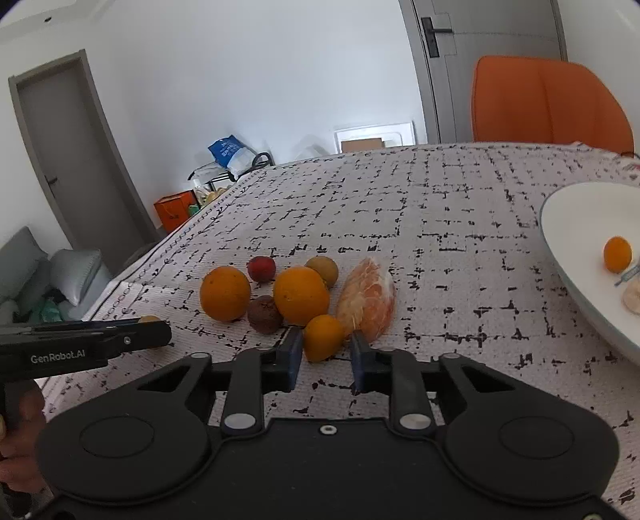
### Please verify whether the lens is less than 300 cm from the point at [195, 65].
Yes.

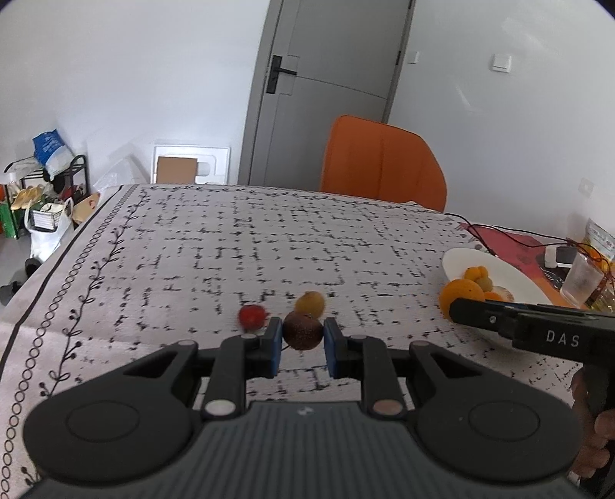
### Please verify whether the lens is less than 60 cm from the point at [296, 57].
No.

